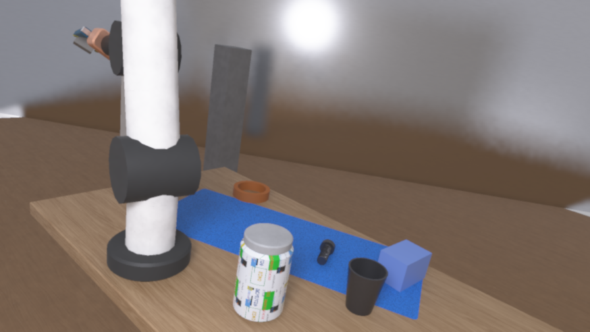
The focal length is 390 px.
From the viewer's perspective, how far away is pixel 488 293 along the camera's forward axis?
2416 millimetres

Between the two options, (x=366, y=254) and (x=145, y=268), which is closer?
(x=145, y=268)

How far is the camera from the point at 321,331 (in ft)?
1.971

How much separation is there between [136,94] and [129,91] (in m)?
0.015

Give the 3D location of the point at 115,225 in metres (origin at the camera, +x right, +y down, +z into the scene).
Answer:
(-0.366, 0.122, 0.796)

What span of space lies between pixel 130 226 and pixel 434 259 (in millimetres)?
2475

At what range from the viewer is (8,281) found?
1.842 meters

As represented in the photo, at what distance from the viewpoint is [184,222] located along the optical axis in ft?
2.802

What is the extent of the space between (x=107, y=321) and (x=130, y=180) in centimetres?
142.7

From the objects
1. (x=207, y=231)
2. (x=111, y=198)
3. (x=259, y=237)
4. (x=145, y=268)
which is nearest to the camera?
(x=259, y=237)

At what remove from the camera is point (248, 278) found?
0.572 metres

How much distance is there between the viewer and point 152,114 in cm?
60.1

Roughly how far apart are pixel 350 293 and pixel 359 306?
2.5 centimetres

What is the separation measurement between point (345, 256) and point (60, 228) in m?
0.570

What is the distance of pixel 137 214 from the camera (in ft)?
2.078

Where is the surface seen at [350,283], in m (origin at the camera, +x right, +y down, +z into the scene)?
(0.091, 0.193, 0.640)

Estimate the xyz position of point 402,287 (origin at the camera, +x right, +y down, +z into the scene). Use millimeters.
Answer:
(201, 228, 731)

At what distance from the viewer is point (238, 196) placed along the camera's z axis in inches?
39.83

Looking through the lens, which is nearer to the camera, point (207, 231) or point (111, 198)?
point (207, 231)

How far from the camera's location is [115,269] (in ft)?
2.104

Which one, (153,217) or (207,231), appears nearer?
(153,217)

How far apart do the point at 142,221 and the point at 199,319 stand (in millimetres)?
183

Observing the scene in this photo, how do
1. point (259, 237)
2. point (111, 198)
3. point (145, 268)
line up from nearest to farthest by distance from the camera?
point (259, 237)
point (145, 268)
point (111, 198)
